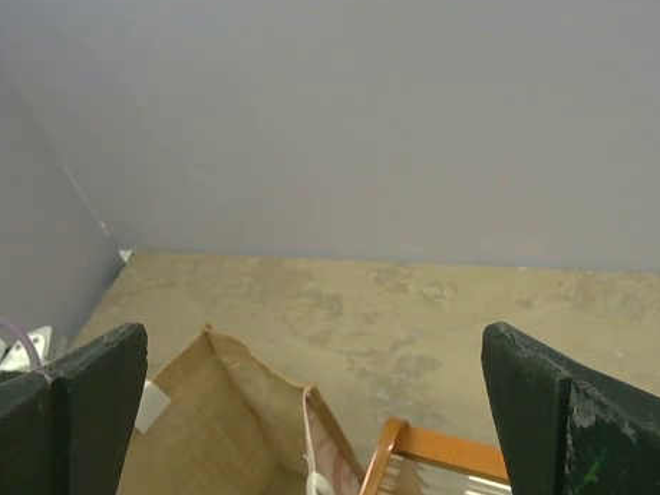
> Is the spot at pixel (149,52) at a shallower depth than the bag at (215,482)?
No.
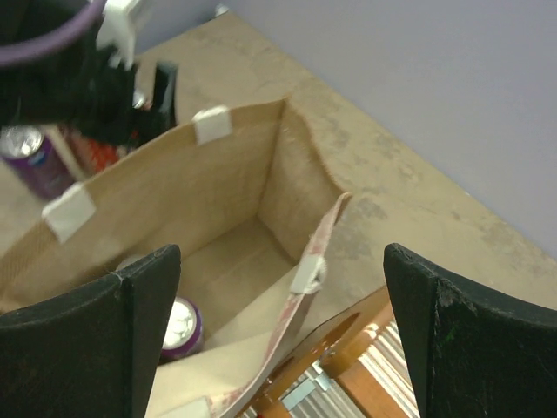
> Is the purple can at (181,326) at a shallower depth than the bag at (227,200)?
Yes.
